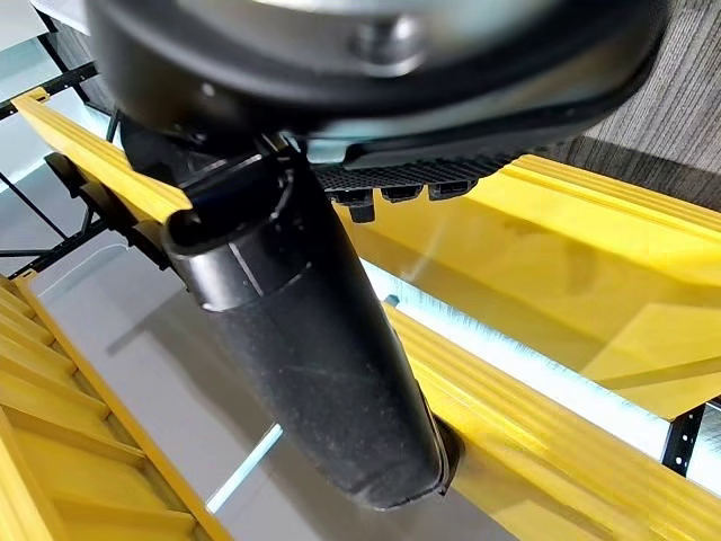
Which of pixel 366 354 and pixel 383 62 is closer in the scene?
pixel 383 62

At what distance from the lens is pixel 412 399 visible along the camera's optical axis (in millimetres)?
83

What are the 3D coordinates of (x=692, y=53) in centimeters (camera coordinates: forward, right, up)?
(47.2, 47.8, 32.7)

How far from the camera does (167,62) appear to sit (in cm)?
4.3

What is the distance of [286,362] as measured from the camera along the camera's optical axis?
64 millimetres

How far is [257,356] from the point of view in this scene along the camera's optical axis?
6.4 cm

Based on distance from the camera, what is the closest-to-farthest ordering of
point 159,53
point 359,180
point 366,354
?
1. point 159,53
2. point 366,354
3. point 359,180

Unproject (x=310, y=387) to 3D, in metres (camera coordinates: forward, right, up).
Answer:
(0.068, -0.010, -0.021)

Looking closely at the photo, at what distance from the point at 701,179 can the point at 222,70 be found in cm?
81.2

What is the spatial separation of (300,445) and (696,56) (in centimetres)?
72.8

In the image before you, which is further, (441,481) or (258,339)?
(441,481)

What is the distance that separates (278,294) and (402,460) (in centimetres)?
5.6

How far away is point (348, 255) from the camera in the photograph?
0.066m

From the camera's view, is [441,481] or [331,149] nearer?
[331,149]

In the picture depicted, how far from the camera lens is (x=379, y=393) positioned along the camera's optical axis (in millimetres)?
73

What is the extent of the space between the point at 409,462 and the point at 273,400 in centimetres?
4.0

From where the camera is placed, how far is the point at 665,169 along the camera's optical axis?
59.5cm

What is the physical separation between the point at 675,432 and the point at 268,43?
41.24 inches

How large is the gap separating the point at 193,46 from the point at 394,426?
0.078 meters

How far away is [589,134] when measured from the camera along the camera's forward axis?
0.637 metres

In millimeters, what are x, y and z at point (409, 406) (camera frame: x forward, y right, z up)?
(81, 12, -30)

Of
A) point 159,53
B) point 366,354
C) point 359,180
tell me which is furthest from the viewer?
point 359,180

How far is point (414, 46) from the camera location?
1.69 inches
